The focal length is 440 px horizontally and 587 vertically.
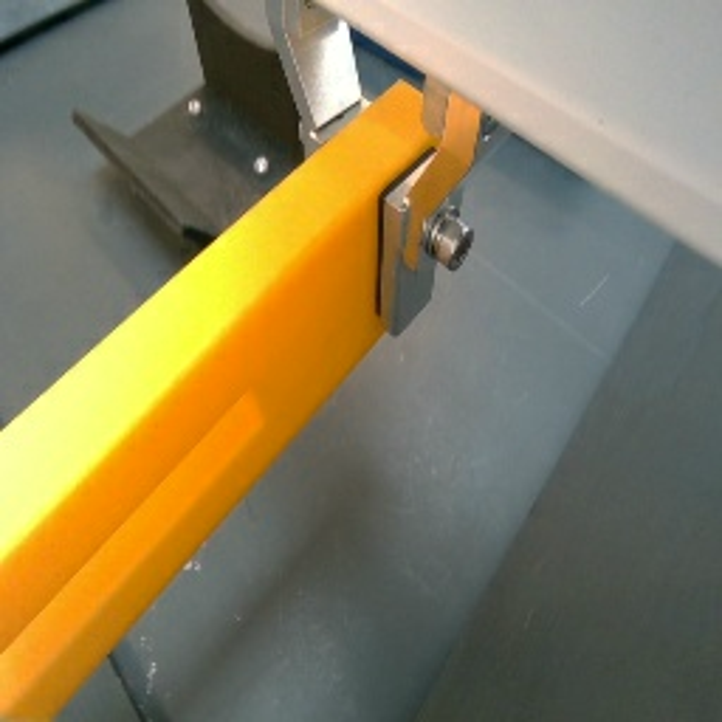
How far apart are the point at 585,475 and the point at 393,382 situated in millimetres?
98

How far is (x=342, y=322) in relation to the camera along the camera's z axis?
0.142 m

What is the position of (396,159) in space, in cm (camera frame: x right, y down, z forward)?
(1.3, -4.6, 13.3)

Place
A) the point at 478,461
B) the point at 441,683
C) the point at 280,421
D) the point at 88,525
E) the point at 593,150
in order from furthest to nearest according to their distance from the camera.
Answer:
1. the point at 478,461
2. the point at 441,683
3. the point at 280,421
4. the point at 88,525
5. the point at 593,150

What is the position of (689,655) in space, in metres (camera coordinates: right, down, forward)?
(0.098, 0.065, 0.128)

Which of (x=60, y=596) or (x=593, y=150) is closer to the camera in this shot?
(x=593, y=150)

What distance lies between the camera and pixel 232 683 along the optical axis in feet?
0.598

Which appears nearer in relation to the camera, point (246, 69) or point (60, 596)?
point (60, 596)

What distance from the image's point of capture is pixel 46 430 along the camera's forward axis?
0.098 meters

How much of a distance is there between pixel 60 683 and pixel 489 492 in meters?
0.176

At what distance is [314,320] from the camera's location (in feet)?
0.427

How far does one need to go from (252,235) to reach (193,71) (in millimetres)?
310

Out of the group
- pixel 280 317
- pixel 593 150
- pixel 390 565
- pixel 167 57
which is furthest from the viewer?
pixel 167 57

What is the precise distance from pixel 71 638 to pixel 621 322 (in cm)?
28.0

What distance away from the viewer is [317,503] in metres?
0.214

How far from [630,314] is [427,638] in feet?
0.610

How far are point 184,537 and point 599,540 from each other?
0.498ft

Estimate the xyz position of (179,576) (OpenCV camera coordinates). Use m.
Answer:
(-0.081, 0.076, 0.204)

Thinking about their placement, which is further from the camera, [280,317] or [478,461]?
[478,461]

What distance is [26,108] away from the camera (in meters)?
0.349

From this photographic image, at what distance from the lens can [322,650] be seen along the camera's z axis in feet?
0.615

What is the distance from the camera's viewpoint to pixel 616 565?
160 millimetres

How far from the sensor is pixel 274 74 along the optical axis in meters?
0.278
